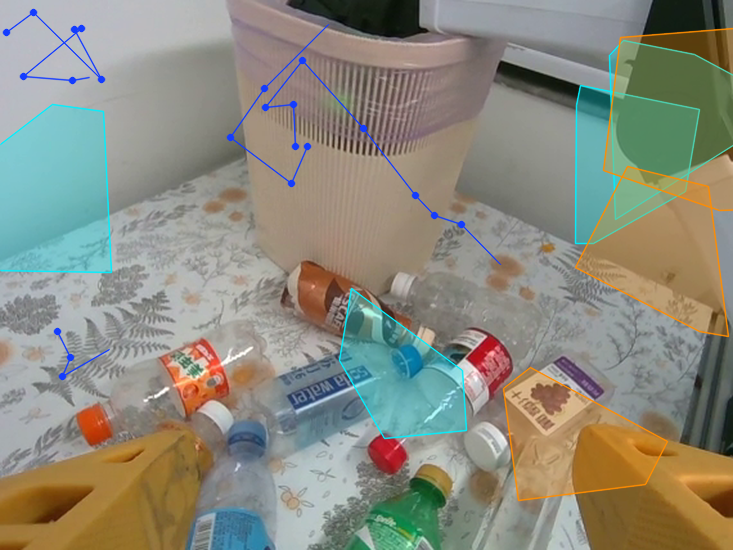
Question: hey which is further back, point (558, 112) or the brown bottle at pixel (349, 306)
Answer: point (558, 112)

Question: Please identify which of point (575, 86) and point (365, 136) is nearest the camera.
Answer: point (365, 136)

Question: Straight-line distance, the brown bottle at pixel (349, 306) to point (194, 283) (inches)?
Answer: 7.8

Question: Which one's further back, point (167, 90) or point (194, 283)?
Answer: point (167, 90)

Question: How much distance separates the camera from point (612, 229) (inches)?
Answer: 32.9

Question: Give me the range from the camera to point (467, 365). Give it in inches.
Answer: 17.9

